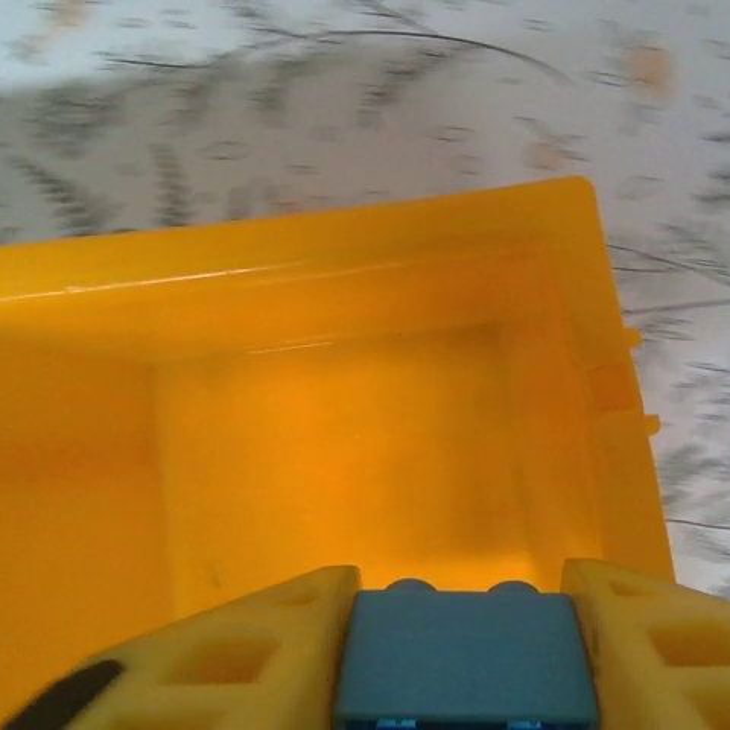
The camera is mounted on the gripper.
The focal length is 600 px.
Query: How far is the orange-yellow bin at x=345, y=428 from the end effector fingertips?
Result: ~3.2 inches
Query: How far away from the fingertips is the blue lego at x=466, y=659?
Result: ~0.9 inches
